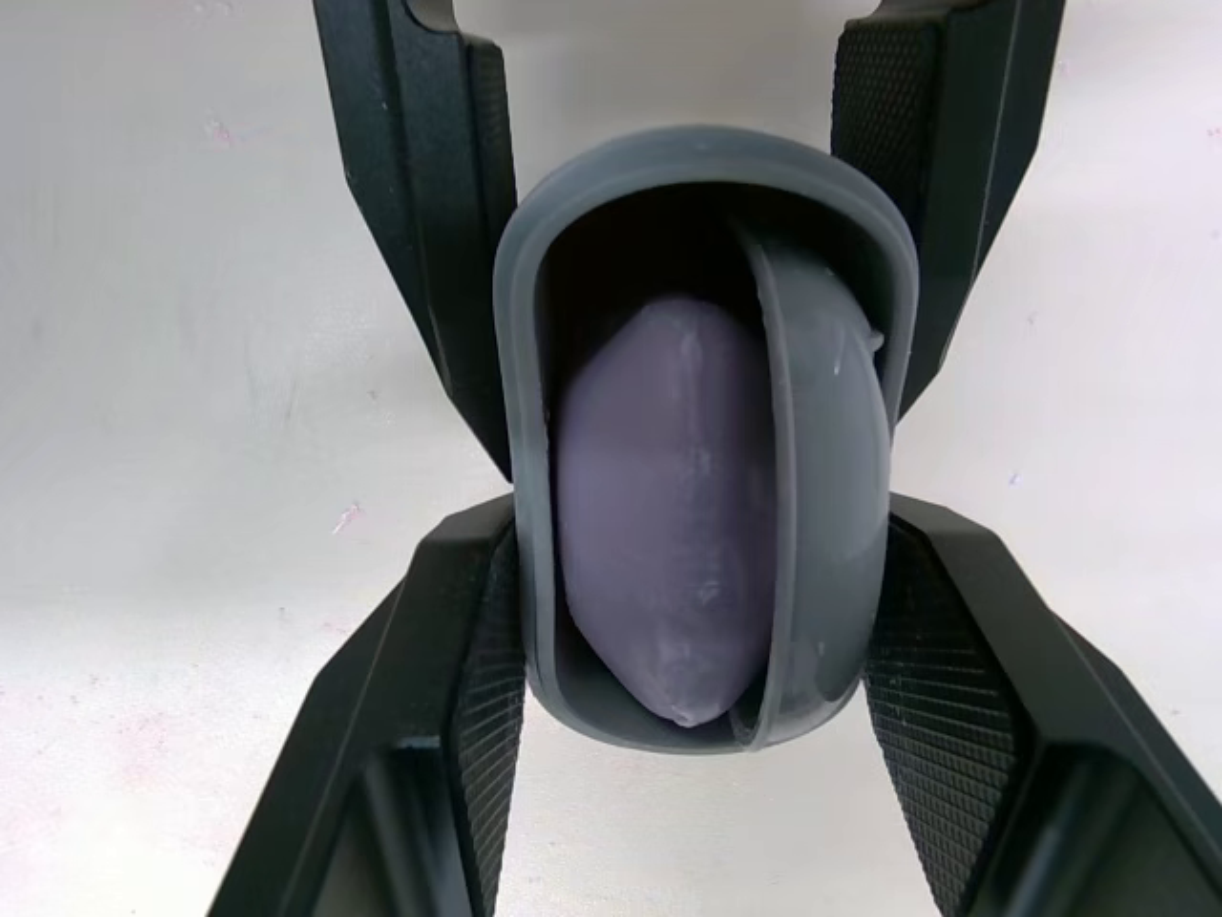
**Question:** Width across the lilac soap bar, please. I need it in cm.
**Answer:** 2.1

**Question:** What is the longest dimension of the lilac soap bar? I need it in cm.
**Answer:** 4.1

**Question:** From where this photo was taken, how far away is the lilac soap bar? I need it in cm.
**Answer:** 6.7

